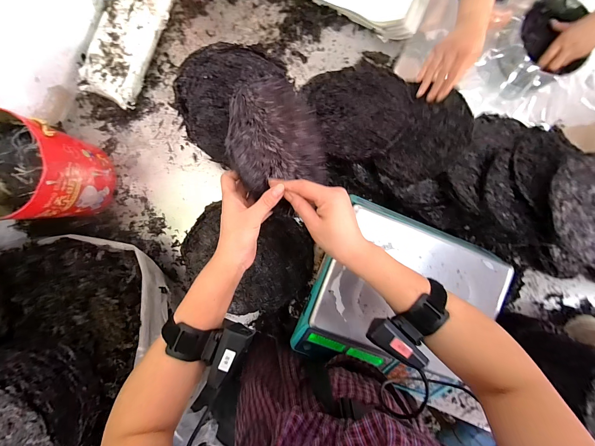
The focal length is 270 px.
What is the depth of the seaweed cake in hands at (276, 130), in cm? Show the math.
Edge pixels: (262, 77), (284, 179)
Physical size ≈ 15.3 cm
Apparent size = √((284 - 262)² + (179 - 77)²) = 104 px
Distance from the camera = focal length · physical size / apparent size = 270 · 15.3 / 104 = 39.7 cm
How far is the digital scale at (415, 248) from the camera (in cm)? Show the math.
Edge pixels: (351, 200), (513, 269)
Physical size ≈ 34.1 cm
Apparent size = √((513 - 351)² + (269 - 200)²) = 176 px
Distance from the camera = focal length · physical size / apparent size = 270 · 34.1 / 176 = 52.3 cm
